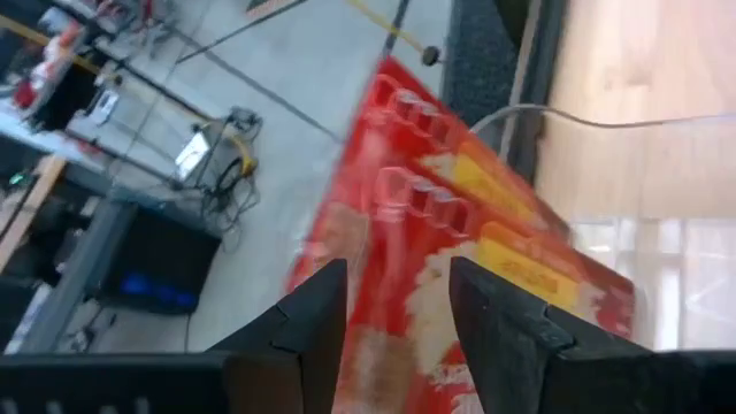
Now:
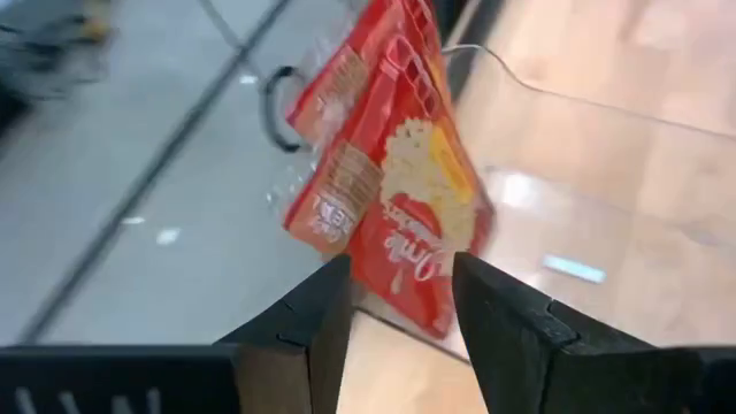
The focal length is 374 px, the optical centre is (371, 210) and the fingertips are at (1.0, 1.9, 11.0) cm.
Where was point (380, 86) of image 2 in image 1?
[384, 237]
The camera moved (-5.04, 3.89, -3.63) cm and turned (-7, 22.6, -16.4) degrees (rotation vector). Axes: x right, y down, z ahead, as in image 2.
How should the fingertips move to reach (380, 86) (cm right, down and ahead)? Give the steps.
Match in image 1: (384, 237)
Lens distortion: small
With the camera's turn undone = (384, 237) rotated by (7, -22.6, 16.4) degrees = (230, 172)
Shift in x = 230 - 380 = -150 px
Pixels from centre = 230 - 371 = -141 px
Depth = (focal length × move right - pixels from centre × move ahead) / shift = (374 × (-5.04) - (-141) × (-3.63)) / (-150) = (-1884.96 - 511.83) / (-150) = -2396.79 / (-150) = 16.0 cm
Right of the camera = (x - centre x) × depth / focal length = (380 - 371) × 16.0 / 374 = 0.4 cm
Down from the camera = (y - centre y) × depth / focal length = (86 - 210) × 16.0 / 374 = -5.3 cm
From the fingertips = (right, down, depth) - fingertips = (0.4, -5.3, 16.0) - (1.0, 1.9, 11.0) = (-0.6, -7.2, 5.0) cm
If I closed now, would that point be between the fingertips? no
